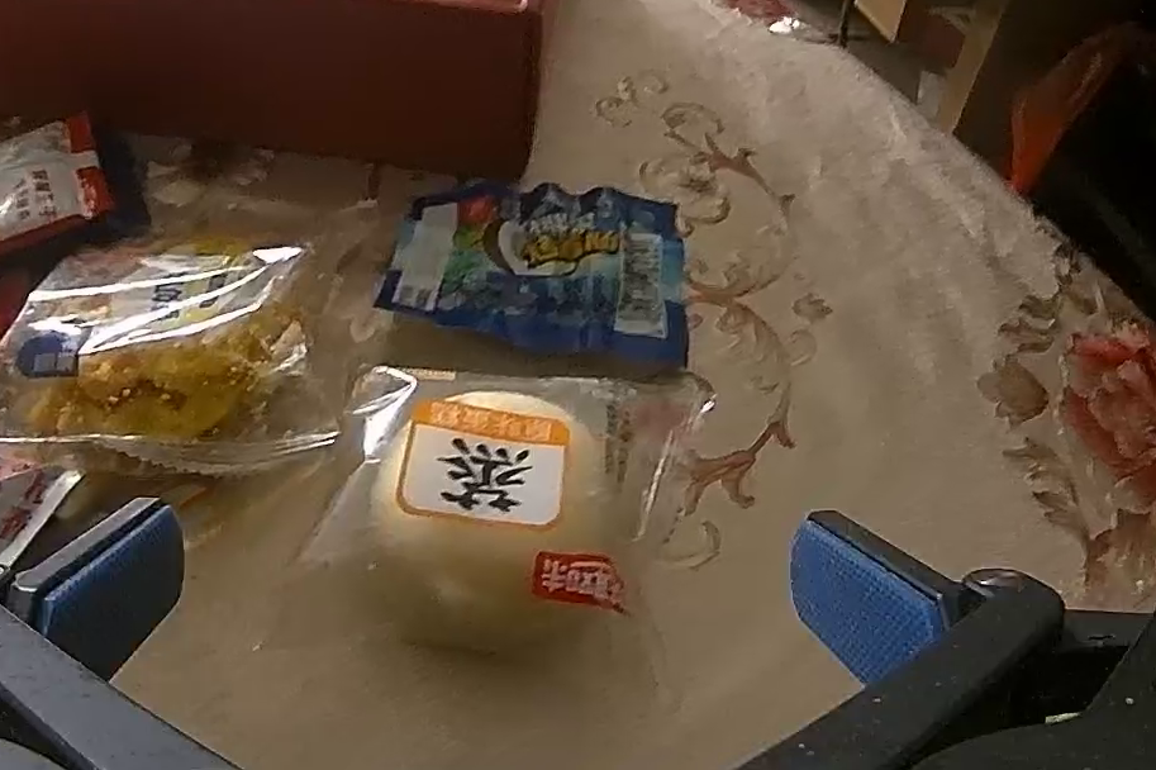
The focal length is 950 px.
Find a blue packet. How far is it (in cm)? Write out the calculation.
Position in the image: (546, 270)
Endpoints: (396, 240), (684, 289)
Apparent size = sqrt((684 - 396)**2 + (289 - 240)**2) = 292 px
Real size ~ 8.7 cm
Distance from the camera = focal length * real size / apparent size = 950 * 8.7 / 292 = 28.3 cm
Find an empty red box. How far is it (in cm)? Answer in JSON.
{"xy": [231, 3], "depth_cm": 27.7}
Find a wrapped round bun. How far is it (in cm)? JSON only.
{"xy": [495, 497], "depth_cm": 19.2}
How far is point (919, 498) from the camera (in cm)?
23.8
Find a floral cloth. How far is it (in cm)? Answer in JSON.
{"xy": [813, 256], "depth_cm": 29.8}
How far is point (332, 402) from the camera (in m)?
0.254
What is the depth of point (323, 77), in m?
0.290
